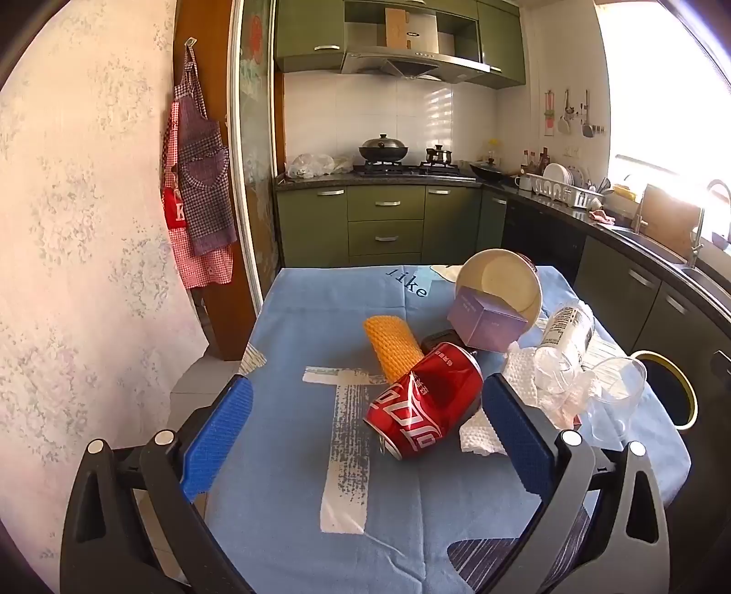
depth of the point at (232, 449)
Answer in m.
0.24 metres

Estimate how far the point at (278, 368) lies from the point at (243, 273) in the physical scene. Answer in m.
0.86 metres

Say whether the point at (421, 218) is located less than 3 metres from the camera that shot this. Answer yes or no.
yes

So how far away from us is the point at (467, 438) in this picture, in m?
0.18 metres

The point at (509, 378) and the point at (278, 368): which one is nearer to the camera?
the point at (509, 378)

